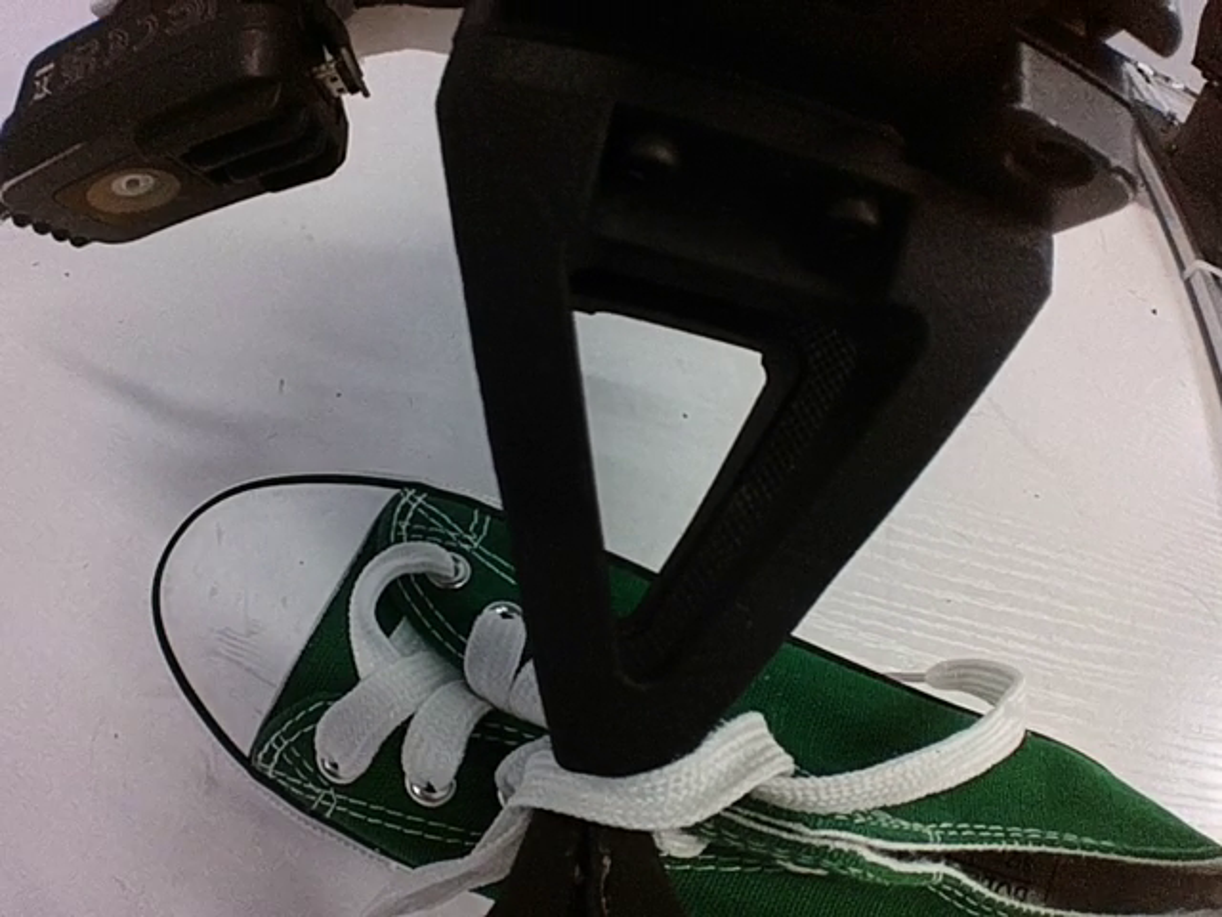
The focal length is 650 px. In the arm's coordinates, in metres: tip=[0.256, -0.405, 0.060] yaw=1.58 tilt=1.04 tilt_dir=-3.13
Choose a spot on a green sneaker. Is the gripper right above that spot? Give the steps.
Green sneaker: at (1070, 812)
Spot straight below the gripper: (596, 775)
Gap right in the image ≈ 0.094 m
Gap up in the image ≈ -0.019 m
Image right, in the arm's axes = (cos(yaw), sin(yaw)) = (cos(1.58), sin(1.58)) = (-0.009, 1.000)
Image up, in the arm's axes = (-sin(yaw), cos(yaw)) = (-1.000, -0.009)
Move = gap right × image right + gap up × image up = 0.094 × (-0.009, 1.000) + (-0.019) × (-1.000, -0.009) = (0.018, 0.094) m
Goal = tip + move = (0.256, -0.405) + (0.018, 0.094) = (0.274, -0.311) m
Distance to move = √(0.018² + 0.094²) = 0.096 m
Lined up (within 0.02 m)? 0.096 ≥ 0.02, so no
